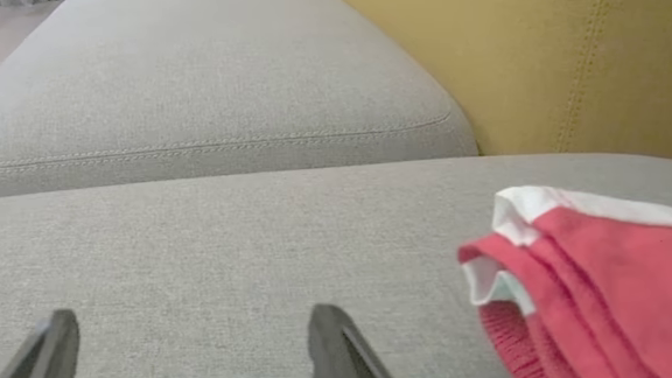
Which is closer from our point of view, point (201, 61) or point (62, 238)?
point (62, 238)

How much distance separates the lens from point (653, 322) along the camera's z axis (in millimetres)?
159

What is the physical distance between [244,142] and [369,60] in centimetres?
20.1

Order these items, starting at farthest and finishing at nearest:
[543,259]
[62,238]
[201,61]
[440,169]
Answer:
[201,61], [440,169], [62,238], [543,259]

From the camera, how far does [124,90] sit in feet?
1.87

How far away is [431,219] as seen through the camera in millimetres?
319

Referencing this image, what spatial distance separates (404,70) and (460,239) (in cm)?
38.6

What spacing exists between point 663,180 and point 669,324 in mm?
269

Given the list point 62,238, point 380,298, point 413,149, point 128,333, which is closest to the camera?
point 128,333

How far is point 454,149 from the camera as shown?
58.6 centimetres

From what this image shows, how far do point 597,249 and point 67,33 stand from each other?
0.81 m

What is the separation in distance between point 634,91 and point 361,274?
0.37 m

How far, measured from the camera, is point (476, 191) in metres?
0.36

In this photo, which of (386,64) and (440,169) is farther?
(386,64)

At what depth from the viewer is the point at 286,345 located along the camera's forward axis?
216 mm

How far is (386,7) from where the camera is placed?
0.93 metres

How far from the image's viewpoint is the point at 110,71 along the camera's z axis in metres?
0.61

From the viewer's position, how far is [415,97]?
604 millimetres

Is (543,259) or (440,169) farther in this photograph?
(440,169)

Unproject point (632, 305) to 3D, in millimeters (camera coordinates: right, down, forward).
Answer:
(72, 30, 162)

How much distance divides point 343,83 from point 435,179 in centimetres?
24.9

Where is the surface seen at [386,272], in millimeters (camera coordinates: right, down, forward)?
(22, 37, 268)

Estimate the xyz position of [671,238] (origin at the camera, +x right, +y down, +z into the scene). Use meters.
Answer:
(0.095, 0.016, 0.194)
